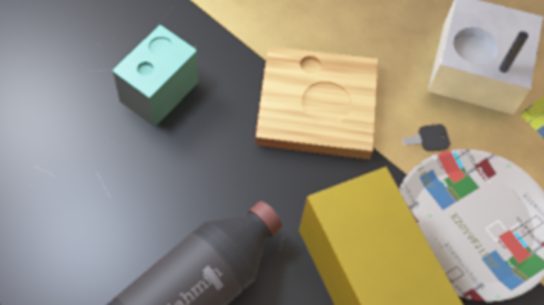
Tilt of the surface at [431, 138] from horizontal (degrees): 0
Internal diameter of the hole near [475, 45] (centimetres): 4.3
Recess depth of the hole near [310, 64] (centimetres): 0.7
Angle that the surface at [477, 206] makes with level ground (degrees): 0
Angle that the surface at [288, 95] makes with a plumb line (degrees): 90
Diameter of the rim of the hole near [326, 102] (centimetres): 4.9
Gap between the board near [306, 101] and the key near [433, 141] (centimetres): 2.9
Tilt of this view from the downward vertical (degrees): 27
